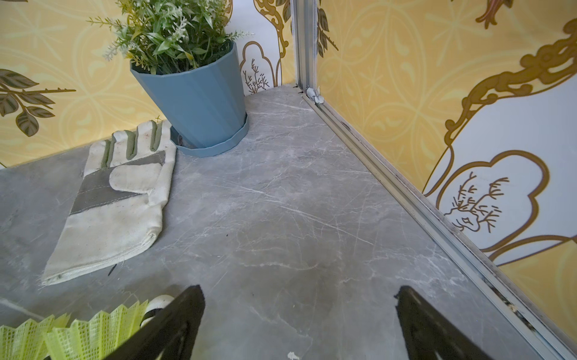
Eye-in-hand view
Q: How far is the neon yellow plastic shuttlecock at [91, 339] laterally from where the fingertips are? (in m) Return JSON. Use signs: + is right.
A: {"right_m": -0.161}
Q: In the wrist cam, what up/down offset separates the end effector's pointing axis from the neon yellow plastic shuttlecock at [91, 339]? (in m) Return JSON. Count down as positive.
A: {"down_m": 0.087}
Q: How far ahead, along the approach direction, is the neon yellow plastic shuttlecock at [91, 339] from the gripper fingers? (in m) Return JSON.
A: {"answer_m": 0.027}
